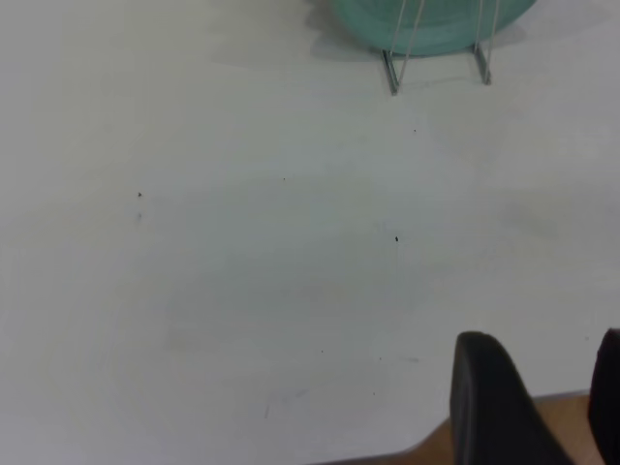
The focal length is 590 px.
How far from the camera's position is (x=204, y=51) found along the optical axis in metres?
0.57

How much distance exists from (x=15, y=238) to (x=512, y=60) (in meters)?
0.46

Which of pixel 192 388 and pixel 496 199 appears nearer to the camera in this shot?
pixel 192 388

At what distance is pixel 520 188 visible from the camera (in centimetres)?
49.3

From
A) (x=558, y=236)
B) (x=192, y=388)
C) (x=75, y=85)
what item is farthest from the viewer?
(x=75, y=85)

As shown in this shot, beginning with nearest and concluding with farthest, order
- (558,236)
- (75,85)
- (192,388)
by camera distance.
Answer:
(192,388), (558,236), (75,85)

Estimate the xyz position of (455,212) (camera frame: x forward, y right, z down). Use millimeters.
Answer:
(485, 113, -22)

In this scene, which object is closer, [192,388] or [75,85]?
[192,388]

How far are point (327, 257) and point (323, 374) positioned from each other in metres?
0.09

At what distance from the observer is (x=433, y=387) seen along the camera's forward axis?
16.70 inches

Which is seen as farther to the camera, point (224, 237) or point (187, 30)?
point (187, 30)

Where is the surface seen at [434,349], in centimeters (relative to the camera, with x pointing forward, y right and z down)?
(43.6, 8.6, 8.1)

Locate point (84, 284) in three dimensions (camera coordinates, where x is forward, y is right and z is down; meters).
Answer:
(0.468, -0.182, 0.035)

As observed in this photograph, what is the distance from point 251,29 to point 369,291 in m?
0.29

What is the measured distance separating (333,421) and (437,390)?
3.02 inches

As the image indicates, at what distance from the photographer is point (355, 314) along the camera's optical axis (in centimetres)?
44.9

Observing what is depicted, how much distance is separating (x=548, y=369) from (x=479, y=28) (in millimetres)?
303

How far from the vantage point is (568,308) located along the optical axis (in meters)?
0.45

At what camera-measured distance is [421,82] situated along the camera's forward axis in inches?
21.46

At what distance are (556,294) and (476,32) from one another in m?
0.25

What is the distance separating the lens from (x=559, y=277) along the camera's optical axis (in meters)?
0.46

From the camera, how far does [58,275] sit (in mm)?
472

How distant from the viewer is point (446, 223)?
481 millimetres
